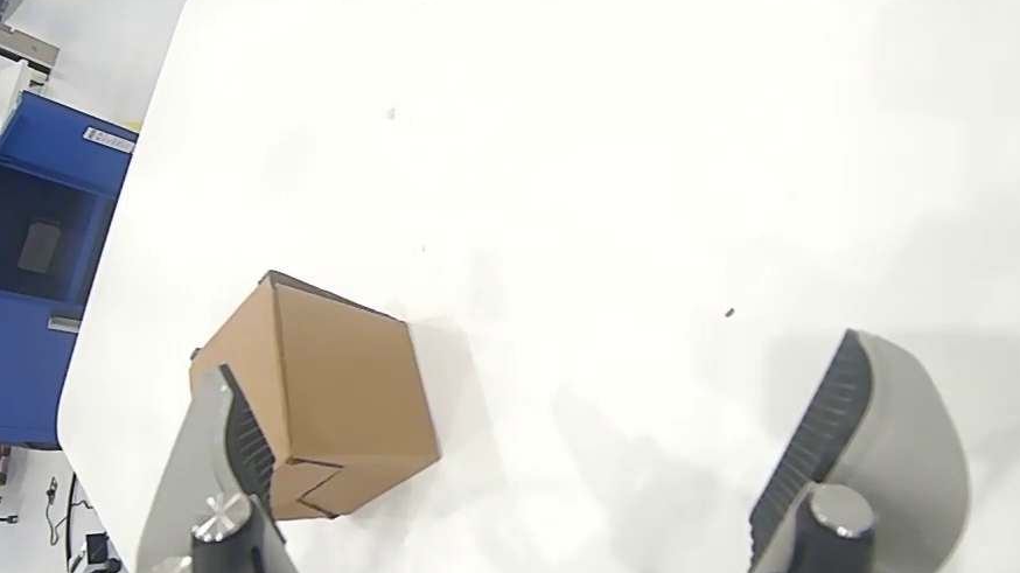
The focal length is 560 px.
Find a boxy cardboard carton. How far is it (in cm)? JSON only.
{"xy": [339, 398], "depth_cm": 24.3}
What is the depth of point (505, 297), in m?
0.268
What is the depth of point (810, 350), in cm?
18.6
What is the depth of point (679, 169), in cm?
22.7
